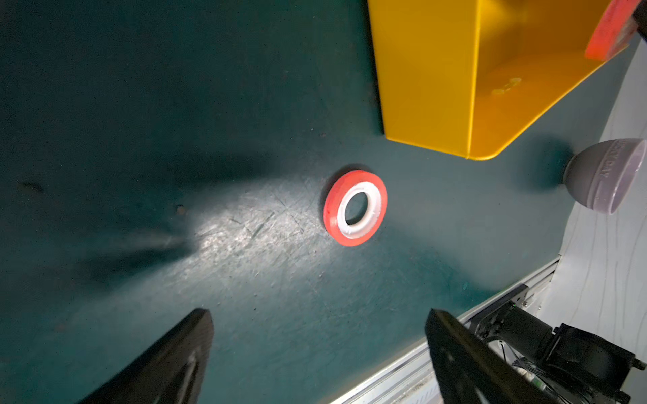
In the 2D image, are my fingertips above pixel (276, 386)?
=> Yes.
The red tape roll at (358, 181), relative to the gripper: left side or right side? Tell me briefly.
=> Easy: right.
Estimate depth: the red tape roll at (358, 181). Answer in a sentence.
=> The depth is 15 cm.
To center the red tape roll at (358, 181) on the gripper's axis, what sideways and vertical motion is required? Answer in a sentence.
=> Move the gripper 2 cm right and 3 cm up.
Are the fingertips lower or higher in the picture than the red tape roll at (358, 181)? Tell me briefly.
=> In the picture, the fingertips appear lower than the red tape roll at (358, 181).
